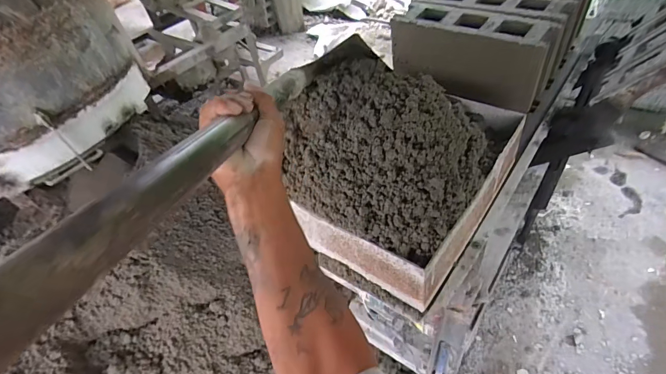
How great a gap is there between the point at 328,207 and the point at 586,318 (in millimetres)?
1284

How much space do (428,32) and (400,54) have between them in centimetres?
11.2

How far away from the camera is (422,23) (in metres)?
0.935

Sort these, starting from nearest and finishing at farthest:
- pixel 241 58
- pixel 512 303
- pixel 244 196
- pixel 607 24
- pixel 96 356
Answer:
1. pixel 244 196
2. pixel 96 356
3. pixel 512 303
4. pixel 607 24
5. pixel 241 58

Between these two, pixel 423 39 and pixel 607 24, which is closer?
pixel 423 39

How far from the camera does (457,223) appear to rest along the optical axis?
61.0 centimetres

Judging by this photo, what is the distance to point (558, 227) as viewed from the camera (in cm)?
163.5

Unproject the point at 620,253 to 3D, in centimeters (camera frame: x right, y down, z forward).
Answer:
(123.1, 28.5, 149.7)

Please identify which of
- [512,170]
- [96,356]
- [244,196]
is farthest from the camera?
[96,356]

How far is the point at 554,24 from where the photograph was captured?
0.829 m

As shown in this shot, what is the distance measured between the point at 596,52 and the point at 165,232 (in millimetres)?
1541

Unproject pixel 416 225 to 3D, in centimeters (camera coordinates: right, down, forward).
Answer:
(13.7, 6.4, 58.9)

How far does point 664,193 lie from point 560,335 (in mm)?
936

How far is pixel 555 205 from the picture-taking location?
1.716 metres

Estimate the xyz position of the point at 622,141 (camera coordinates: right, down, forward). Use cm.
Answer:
(163.4, -25.8, 199.2)

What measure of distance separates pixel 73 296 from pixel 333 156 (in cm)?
50.5

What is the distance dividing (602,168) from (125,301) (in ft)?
7.147

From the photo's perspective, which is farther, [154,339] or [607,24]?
[607,24]

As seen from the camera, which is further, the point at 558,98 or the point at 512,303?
the point at 512,303

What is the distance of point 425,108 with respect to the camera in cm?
62.8

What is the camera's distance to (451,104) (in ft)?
2.224

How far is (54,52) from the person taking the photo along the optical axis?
4.751ft

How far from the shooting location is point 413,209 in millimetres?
591
